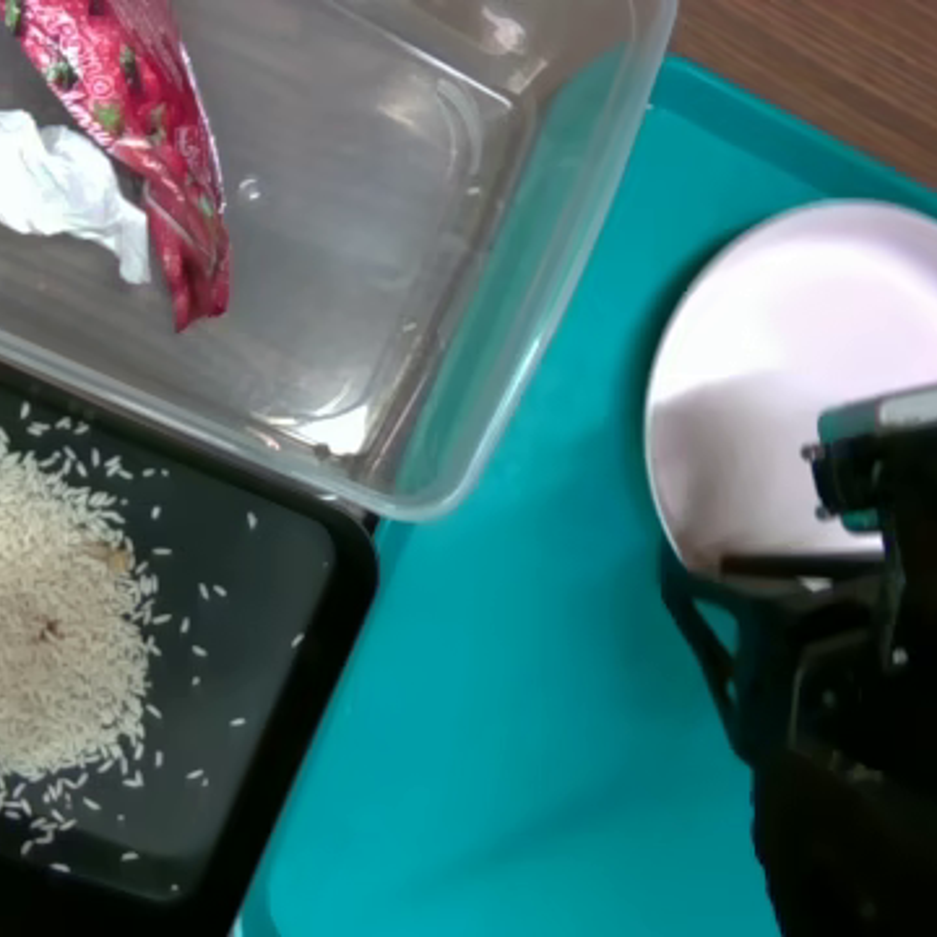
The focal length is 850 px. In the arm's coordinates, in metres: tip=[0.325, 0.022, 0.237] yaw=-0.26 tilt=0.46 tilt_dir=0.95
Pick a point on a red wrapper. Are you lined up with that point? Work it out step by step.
Red wrapper: at (102, 42)
Going straight down, the gripper lands at: (251, 537)
Error right in the image: about -0.053 m
Error up in the image: about 0.171 m
Image right, in the arm's axes = (cos(yaw), sin(yaw)) = (cos(-0.26), sin(-0.26)) = (0.966, -0.257)
Image up, in the arm's axes = (-sin(yaw), cos(yaw)) = (0.257, 0.966)
Move = error right * image right + error up * image up = -0.053 * (0.966, -0.257) + 0.171 * (0.257, 0.966) = (-0.007, 0.179) m
Goal = tip + move = (0.325, 0.022) + (-0.007, 0.179) = (0.318, 0.201) m
Length of the move = sqrt((-0.007)^2 + 0.179^2) = 0.179 m
Lined up (within 0.02 m)? 0.179 >= 0.02, so no
